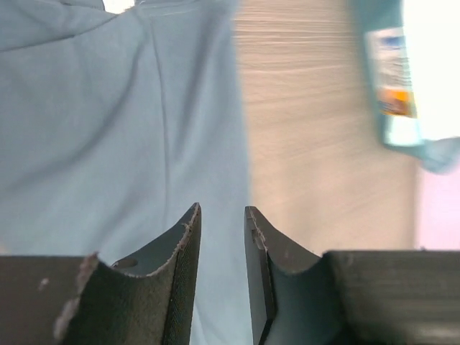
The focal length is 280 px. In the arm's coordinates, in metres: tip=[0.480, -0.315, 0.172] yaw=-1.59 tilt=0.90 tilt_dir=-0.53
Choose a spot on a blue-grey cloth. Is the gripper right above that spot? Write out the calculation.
Blue-grey cloth: at (122, 122)
Spot straight below the gripper: (147, 178)
Error right in the picture ≈ -0.021 m
Error up in the picture ≈ 0.052 m
Picture right, in the arm's axes = (cos(yaw), sin(yaw)) = (cos(-1.59), sin(-1.59)) = (-0.019, -1.000)
Picture up, in the arm's axes = (-sin(yaw), cos(yaw)) = (1.000, -0.019)
Move = error right × picture right + error up × picture up = -0.021 × (-0.019, -1.000) + 0.052 × (1.000, -0.019) = (0.052, 0.020) m
Target = tip + move = (0.480, -0.315) + (0.052, 0.020) = (0.532, -0.295) m
Length of the move = √(0.052² + 0.020²) = 0.056 m
Lined up (within 0.02 m)? 0.056 ≥ 0.02, so no
